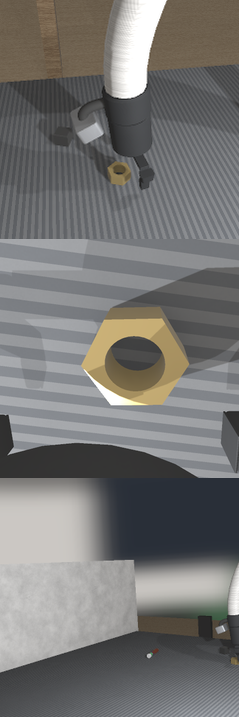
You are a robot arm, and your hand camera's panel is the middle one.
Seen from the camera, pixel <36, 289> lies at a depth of 10 cm.
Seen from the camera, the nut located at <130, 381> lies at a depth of 11 cm.
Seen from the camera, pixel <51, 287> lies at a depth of 10 cm.
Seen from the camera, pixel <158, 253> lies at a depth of 10 cm.
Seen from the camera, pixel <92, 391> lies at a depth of 12 cm.
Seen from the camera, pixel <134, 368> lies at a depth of 11 cm.
